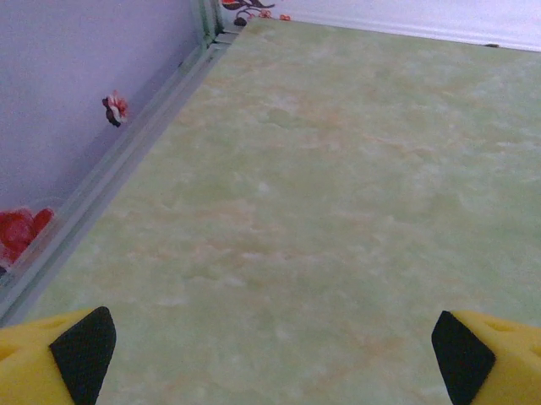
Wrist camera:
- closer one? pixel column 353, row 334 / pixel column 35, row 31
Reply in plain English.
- pixel column 353, row 334
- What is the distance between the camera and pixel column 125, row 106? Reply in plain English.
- It's about 42.1 cm away.
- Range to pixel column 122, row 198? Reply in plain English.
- The depth is 31.2 cm.
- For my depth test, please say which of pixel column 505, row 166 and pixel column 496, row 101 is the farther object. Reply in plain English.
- That's pixel column 496, row 101.
